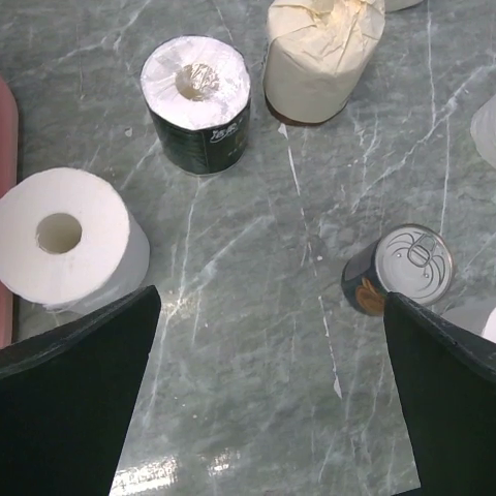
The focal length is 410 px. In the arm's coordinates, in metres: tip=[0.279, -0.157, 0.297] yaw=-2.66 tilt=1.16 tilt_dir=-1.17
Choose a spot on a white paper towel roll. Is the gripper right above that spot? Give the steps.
White paper towel roll: at (65, 245)
Going straight down, the gripper lands at: (232, 339)
Error right in the image: about -0.145 m
Error up in the image: about 0.068 m
Image right, in the arm's axes = (cos(yaw), sin(yaw)) = (cos(-2.66), sin(-2.66)) = (-0.886, -0.463)
Image up, in the arm's axes = (-sin(yaw), cos(yaw)) = (0.463, -0.886)
Move = error right * image right + error up * image up = -0.145 * (-0.886, -0.463) + 0.068 * (0.463, -0.886) = (0.160, 0.007) m
New position = tip + move = (0.279, -0.157) + (0.160, 0.007) = (0.439, -0.150) m
Distance to move = sqrt(0.160^2 + 0.007^2) = 0.160 m
Lined up (within 0.02 m)? 0.160 >= 0.02, so no
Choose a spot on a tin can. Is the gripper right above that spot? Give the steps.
Tin can: at (409, 262)
Going straight down, the gripper lands at: (232, 339)
Error right in the image: about 0.146 m
Error up in the image: about 0.064 m
Image right, in the arm's axes = (cos(yaw), sin(yaw)) = (cos(-2.66), sin(-2.66)) = (-0.886, -0.463)
Image up, in the arm's axes = (-sin(yaw), cos(yaw)) = (0.463, -0.886)
Move = error right * image right + error up * image up = 0.146 * (-0.886, -0.463) + 0.064 * (0.463, -0.886) = (-0.100, -0.124) m
New position = tip + move = (0.279, -0.157) + (-0.100, -0.124) = (0.179, -0.281) m
Distance to move = sqrt((-0.100)^2 + (-0.124)^2) = 0.159 m
Lined up (within 0.02 m)? 0.159 >= 0.02, so no
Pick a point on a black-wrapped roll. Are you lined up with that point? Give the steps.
Black-wrapped roll: at (194, 80)
Going straight down, the gripper lands at: (232, 339)
Error right in the image: about -0.050 m
Error up in the image: about 0.224 m
Image right, in the arm's axes = (cos(yaw), sin(yaw)) = (cos(-2.66), sin(-2.66)) = (-0.886, -0.463)
Image up, in the arm's axes = (-sin(yaw), cos(yaw)) = (0.463, -0.886)
Move = error right * image right + error up * image up = -0.050 * (-0.886, -0.463) + 0.224 * (0.463, -0.886) = (0.148, -0.175) m
New position = tip + move = (0.279, -0.157) + (0.148, -0.175) = (0.427, -0.332) m
Distance to move = sqrt(0.148^2 + (-0.175)^2) = 0.229 m
Lined up (within 0.02 m)? 0.229 >= 0.02, so no
